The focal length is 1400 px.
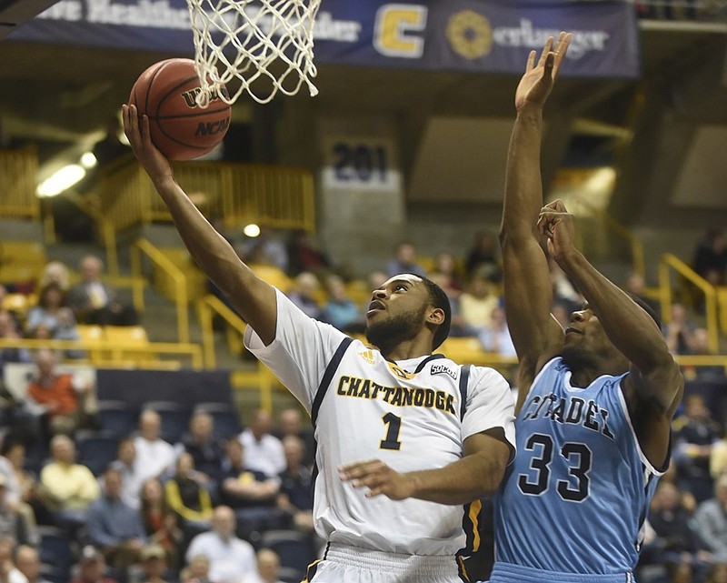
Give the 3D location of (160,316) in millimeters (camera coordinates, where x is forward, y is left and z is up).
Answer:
(16578, 2397, -300)

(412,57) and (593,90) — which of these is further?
(593,90)

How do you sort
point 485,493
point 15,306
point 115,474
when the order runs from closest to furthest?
point 485,493, point 115,474, point 15,306

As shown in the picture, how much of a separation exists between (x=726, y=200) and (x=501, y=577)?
668 inches

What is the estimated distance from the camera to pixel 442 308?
5.00 metres

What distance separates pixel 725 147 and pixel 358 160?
5455mm

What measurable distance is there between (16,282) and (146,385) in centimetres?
320

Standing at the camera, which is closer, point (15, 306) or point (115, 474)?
point (115, 474)

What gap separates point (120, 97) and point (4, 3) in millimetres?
14137

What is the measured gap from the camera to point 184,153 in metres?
4.84

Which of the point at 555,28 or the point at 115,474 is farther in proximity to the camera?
the point at 555,28

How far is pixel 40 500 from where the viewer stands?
10.7 metres

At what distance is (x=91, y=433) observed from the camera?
11.8m

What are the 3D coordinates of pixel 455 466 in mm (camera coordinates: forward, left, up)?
(4371, -287, -543)

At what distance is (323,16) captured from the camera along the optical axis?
606 inches

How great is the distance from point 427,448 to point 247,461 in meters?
7.82

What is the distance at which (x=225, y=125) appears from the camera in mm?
4961

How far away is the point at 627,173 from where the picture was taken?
2088cm

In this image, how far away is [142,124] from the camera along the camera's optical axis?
463cm

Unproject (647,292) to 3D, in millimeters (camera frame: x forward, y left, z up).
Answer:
(18984, -3838, -12)

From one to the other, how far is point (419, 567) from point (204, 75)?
1836 millimetres

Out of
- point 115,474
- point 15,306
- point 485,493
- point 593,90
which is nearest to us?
point 485,493

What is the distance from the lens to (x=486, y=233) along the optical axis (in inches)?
722
